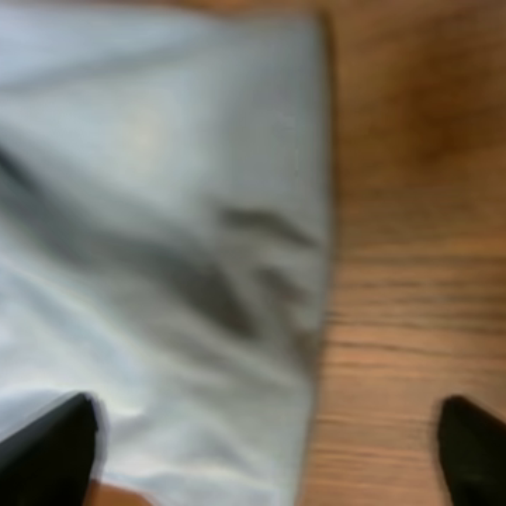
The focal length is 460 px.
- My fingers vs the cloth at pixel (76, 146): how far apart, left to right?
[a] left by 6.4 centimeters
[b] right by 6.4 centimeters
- a
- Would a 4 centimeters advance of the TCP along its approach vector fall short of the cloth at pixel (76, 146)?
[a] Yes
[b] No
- a
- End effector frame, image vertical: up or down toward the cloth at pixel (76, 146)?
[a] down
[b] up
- b
